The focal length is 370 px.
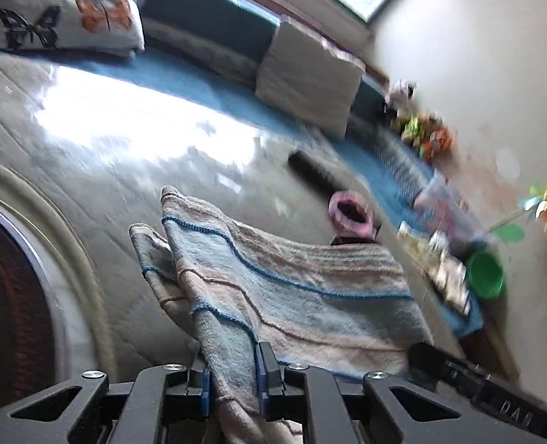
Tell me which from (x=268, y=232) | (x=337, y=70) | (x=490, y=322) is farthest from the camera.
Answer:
(x=337, y=70)

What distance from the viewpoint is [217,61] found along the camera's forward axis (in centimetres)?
168.3

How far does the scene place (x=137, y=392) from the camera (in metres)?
0.08

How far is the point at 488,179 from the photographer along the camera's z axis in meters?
1.85

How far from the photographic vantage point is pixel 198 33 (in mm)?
1571

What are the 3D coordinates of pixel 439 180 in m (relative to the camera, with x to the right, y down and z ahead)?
(0.889, -0.239, 1.825)

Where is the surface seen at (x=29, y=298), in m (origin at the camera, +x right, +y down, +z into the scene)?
(-0.140, 0.041, 0.174)

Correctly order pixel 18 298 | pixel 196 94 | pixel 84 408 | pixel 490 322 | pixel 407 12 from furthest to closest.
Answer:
pixel 407 12 → pixel 490 322 → pixel 196 94 → pixel 18 298 → pixel 84 408

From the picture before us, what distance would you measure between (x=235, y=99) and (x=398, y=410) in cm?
162.5

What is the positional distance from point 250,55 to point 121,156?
5.379 feet

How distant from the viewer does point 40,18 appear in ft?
2.96

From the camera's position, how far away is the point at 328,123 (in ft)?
6.48

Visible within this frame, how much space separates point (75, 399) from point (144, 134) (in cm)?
32.3

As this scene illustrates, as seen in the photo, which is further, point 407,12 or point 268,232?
point 407,12

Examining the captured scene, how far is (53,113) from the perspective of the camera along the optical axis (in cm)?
29.2

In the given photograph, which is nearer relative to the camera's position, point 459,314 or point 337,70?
point 459,314

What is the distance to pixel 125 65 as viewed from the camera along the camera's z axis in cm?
119.6

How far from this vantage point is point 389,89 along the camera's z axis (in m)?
2.34

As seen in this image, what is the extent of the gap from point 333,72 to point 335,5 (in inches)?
41.36

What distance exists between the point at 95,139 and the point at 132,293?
0.17 m

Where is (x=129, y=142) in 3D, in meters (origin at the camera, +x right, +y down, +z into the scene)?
(-0.136, -0.079, 0.329)

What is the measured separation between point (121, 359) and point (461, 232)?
5.969 ft

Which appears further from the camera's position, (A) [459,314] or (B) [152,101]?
(A) [459,314]
